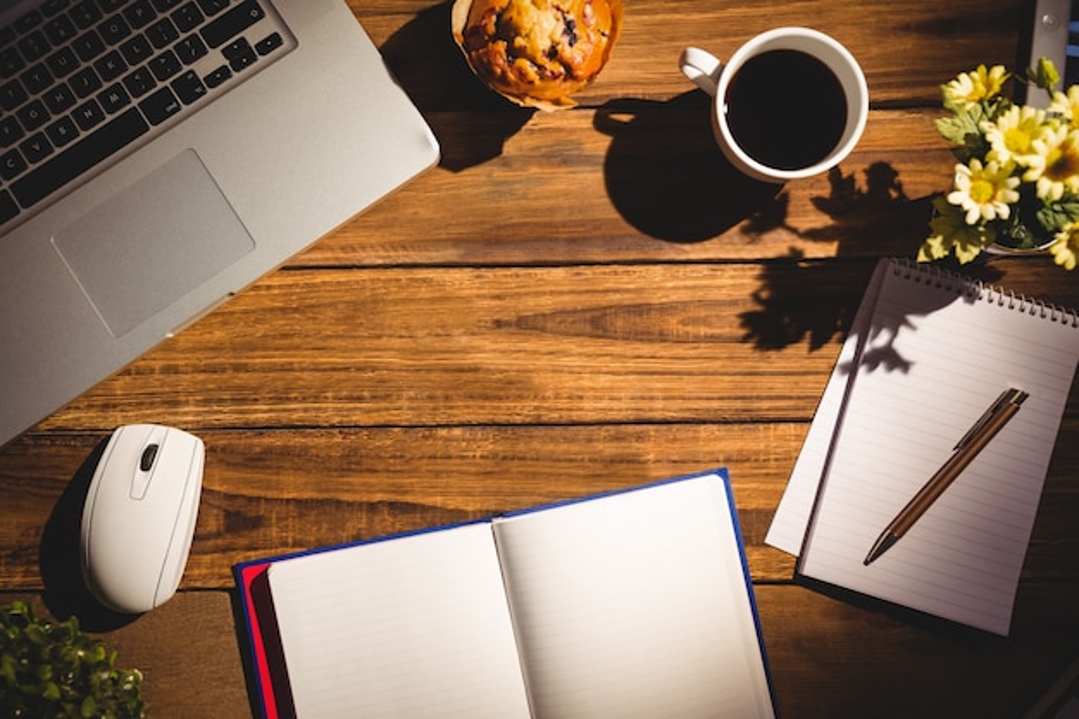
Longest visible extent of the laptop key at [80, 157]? ~0.087 m.
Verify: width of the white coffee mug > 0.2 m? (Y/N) N.
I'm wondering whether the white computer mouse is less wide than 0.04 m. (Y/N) N.
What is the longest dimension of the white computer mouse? ~0.113 m.
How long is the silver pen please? ~0.142 m.
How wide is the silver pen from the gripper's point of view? ~0.010 m.
